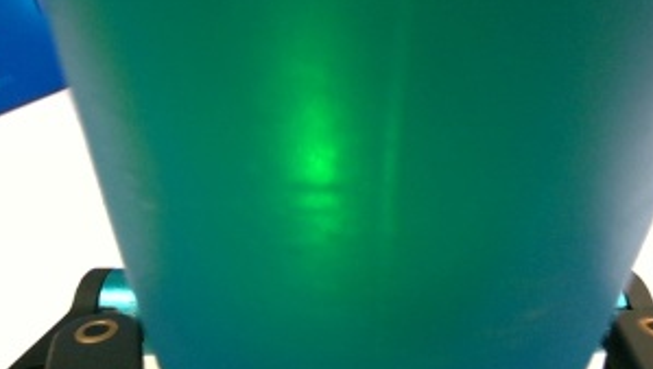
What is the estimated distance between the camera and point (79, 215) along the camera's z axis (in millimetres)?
211

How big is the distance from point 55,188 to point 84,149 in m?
0.035

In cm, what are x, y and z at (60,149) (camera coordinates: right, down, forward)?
(-14.7, -1.9, 25.4)

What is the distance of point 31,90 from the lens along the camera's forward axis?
0.298 metres

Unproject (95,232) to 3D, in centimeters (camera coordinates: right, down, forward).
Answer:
(-10.2, 2.1, 20.2)

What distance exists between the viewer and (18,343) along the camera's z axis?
0.514 feet

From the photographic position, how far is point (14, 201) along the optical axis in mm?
218

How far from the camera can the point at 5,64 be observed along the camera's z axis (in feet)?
0.925

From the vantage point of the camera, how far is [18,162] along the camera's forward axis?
24.5 cm

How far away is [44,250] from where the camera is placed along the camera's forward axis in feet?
0.634

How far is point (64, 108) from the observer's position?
0.958ft

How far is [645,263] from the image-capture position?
0.626 ft

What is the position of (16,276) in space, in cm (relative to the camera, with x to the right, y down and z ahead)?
(-12.5, 3.7, 18.1)
